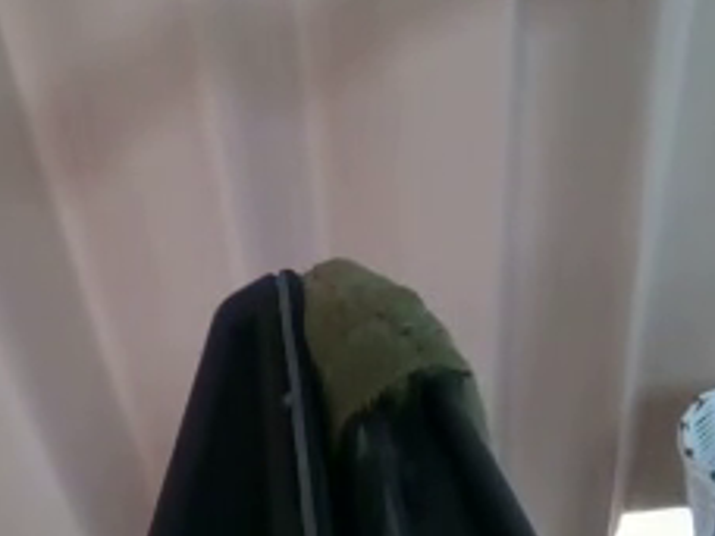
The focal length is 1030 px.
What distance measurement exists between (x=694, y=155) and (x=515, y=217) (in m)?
0.193

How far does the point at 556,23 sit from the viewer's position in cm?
80.9

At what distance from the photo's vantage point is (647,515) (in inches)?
50.40

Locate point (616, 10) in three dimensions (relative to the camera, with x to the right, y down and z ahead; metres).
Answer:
(0.192, -0.195, 0.826)

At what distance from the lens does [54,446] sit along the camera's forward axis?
0.742 m

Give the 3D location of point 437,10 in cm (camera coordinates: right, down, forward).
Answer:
(5.1, -17.7, 73.5)

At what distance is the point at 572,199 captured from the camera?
921 mm

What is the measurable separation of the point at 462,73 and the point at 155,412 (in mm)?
361

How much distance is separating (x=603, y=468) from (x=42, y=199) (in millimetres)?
748

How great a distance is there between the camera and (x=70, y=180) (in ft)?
2.268

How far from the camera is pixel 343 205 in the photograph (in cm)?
81.7

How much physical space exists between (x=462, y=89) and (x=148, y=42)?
0.251 metres

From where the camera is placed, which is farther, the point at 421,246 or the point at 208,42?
the point at 421,246

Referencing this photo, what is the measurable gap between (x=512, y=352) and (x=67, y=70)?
52.4 centimetres

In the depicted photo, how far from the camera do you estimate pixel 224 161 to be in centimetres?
67.9

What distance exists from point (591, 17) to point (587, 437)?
1.617 ft

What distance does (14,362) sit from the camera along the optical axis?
26.86 inches

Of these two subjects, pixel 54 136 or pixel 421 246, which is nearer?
pixel 54 136

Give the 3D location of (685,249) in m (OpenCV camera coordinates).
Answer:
(0.310, -0.016, 1.033)

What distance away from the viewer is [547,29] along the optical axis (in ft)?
2.649
